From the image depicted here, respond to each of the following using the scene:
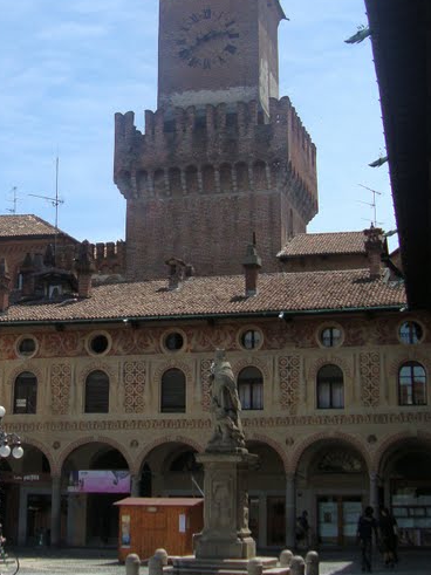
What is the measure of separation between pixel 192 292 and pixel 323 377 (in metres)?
6.45

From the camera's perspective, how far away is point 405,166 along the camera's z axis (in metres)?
18.9

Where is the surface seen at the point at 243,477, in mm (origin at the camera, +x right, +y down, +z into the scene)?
(568, 4018, 24381)

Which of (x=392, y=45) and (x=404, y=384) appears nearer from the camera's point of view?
(x=392, y=45)

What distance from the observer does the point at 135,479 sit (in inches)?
1610

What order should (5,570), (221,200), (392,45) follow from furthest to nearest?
(221,200), (5,570), (392,45)

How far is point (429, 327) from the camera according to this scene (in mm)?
39367

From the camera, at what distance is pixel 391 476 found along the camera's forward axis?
4082 cm

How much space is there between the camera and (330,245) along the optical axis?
181 ft

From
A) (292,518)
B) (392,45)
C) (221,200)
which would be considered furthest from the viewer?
(221,200)

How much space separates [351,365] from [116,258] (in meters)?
23.0

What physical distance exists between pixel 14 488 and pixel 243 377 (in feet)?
33.6

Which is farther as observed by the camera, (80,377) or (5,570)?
(80,377)

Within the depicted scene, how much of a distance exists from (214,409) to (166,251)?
111 feet

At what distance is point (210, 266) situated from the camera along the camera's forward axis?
56813 millimetres

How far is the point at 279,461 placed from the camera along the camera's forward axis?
137 feet

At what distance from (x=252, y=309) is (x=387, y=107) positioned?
81.4 feet

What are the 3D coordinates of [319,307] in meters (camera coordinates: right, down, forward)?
(3.61, 0.68, 39.97)

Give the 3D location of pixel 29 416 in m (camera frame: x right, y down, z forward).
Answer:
(-7.00, 4.85, 42.43)

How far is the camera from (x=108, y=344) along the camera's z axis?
1657 inches

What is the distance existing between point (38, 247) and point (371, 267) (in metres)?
22.1

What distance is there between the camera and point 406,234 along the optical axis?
24155 mm

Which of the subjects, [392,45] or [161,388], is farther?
[161,388]
